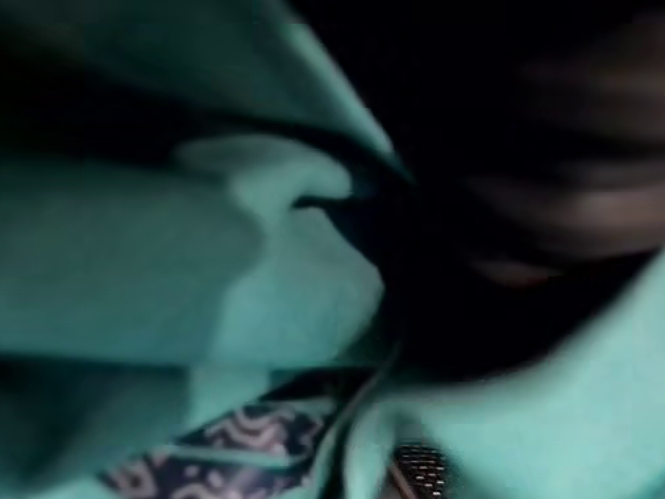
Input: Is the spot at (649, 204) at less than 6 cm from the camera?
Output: No
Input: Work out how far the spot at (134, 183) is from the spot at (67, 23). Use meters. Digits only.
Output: 0.030
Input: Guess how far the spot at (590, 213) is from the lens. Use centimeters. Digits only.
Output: 7.6
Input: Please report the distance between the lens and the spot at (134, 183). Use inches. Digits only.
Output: 3.0
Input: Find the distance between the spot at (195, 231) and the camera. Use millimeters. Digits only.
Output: 79
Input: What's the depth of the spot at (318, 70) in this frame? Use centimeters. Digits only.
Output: 7.8
